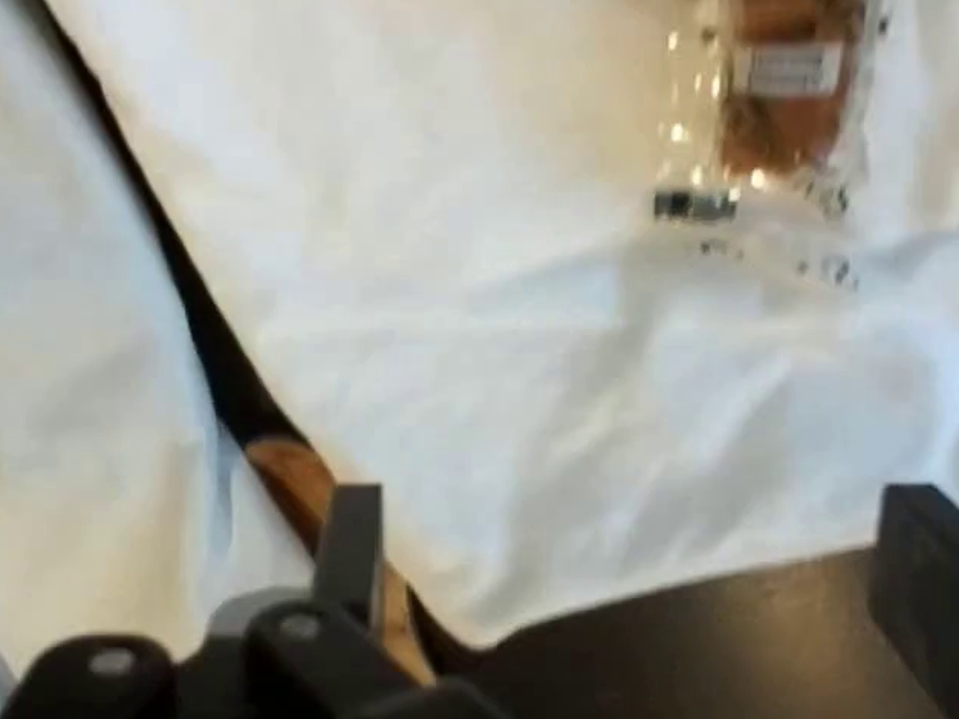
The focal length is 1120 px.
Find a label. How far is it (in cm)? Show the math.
Position in the image: (786, 71)
Edges: (734, 69), (840, 69)
Span in pixels = 840 − 734 = 106 px
Actual span ≈ 2.1 cm
Depth = focal length × actual span / span in pixels = 1120 × 2.1 / 106 = 22.2 cm
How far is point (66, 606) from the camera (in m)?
0.390
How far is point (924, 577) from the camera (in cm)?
15.1
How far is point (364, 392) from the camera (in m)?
0.307
